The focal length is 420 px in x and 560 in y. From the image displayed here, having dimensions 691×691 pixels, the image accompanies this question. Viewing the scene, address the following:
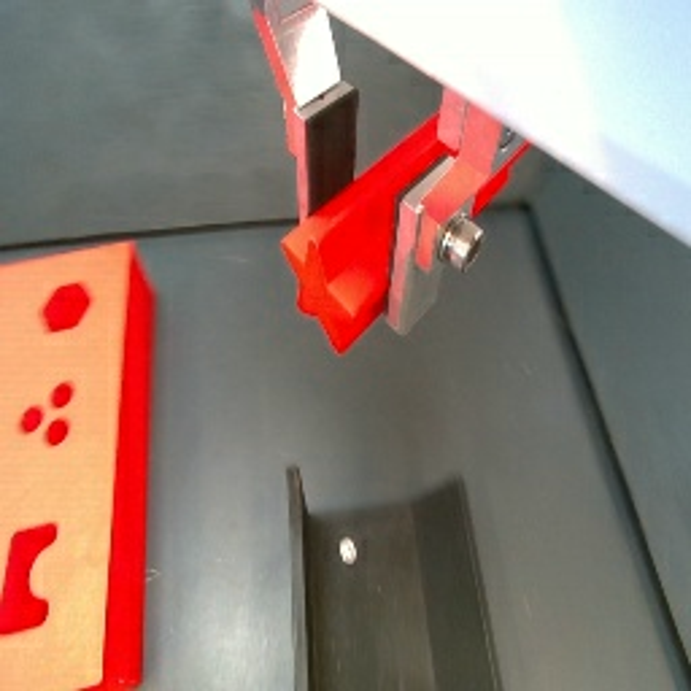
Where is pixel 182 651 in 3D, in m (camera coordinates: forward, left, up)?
(0.258, 0.096, -0.140)

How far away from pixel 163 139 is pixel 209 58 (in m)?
0.067

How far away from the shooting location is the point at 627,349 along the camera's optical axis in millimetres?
305

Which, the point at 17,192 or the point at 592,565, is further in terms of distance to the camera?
the point at 17,192

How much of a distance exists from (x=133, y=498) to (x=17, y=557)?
63mm

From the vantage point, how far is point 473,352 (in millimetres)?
341

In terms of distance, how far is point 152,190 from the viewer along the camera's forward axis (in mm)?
385

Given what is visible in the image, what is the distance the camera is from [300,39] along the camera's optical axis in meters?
0.119

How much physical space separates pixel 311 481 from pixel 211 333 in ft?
0.424

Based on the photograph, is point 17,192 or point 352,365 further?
point 17,192

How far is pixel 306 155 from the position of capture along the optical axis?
133mm

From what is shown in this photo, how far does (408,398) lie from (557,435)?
11.1 cm

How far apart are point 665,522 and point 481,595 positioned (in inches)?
5.21

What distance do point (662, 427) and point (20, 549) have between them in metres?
0.401

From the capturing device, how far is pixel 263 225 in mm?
400

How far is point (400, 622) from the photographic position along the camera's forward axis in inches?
10.10

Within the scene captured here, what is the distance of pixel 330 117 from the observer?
134mm

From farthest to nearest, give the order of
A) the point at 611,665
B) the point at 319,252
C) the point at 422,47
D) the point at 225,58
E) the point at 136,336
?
the point at 225,58, the point at 136,336, the point at 611,665, the point at 319,252, the point at 422,47

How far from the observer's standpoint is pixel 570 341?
34.4 cm

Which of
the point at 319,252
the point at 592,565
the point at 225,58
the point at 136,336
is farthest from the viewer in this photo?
the point at 225,58

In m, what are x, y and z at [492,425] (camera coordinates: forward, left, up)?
(0.315, -0.116, -0.043)

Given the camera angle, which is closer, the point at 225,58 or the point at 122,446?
the point at 122,446

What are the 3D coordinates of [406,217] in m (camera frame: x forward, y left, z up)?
(0.112, -0.018, 0.026)
